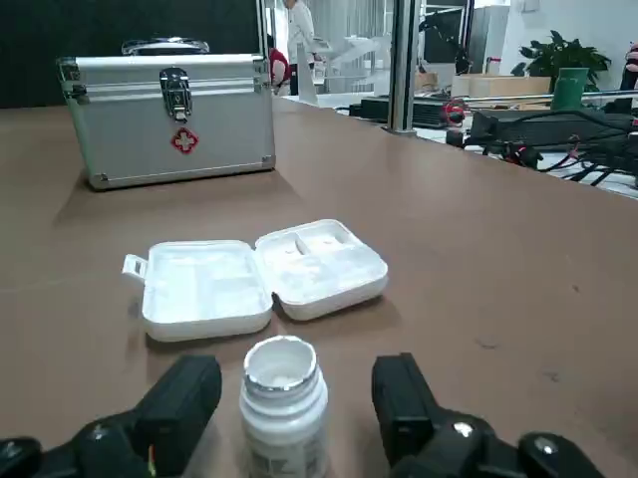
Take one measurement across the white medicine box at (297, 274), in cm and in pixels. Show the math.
True size ≈ 15.2 cm
Opposite edges: (143, 297), (384, 262)
Apparent size = √((384 − 143)² + (297 − 262)²) = 244 px
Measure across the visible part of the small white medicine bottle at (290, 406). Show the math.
True size ≈ 3.0 cm
Opposite edges: (240, 406), (326, 406)
Apparent size = 326 − 240 = 86 px
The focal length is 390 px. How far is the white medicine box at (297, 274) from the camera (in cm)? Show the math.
Depth = focal length × true size / apparent size = 390 × 15.2 / 244 = 24.3 cm
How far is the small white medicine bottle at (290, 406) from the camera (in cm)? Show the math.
Depth = focal length × true size / apparent size = 390 × 3.0 / 86 = 13.6 cm
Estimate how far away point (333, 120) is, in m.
1.001
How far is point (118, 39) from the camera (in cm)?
146.3
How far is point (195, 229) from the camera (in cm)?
38.2
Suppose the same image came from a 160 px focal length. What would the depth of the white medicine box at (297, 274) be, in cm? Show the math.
Depth = focal length × true size / apparent size = 160 × 15.2 / 244 = 10.0 cm
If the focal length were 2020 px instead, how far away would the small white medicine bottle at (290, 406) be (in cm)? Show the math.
Depth = focal length × true size / apparent size = 2020 × 3.0 / 86 = 70.5 cm
